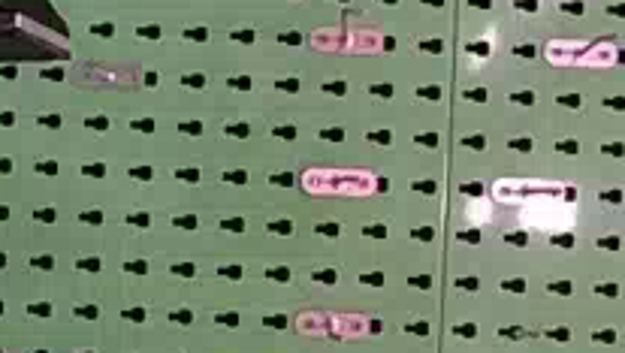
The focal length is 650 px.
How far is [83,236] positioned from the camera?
28.57 inches

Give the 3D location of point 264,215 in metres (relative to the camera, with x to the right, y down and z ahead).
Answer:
(-0.052, 0.044, 0.717)

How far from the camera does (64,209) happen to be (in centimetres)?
72.8

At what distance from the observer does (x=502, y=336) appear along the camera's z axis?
0.702 meters

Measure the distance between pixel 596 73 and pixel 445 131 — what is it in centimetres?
17.9

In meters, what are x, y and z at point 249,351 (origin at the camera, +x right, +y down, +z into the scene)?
(-0.068, 0.192, 0.710)

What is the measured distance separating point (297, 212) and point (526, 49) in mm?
321

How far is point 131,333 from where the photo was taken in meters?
0.718

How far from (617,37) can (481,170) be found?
0.693 ft

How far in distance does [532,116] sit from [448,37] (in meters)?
0.127

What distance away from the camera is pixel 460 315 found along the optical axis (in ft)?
2.301

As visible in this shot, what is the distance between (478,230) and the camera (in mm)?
728

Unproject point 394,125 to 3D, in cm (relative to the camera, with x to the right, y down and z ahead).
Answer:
(9.1, -5.6, 71.6)

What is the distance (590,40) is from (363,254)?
34.4cm

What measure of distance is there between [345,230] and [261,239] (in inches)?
3.66

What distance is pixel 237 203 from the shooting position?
28.33 inches

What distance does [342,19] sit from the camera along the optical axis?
0.725 metres

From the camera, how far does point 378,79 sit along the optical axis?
0.719 metres
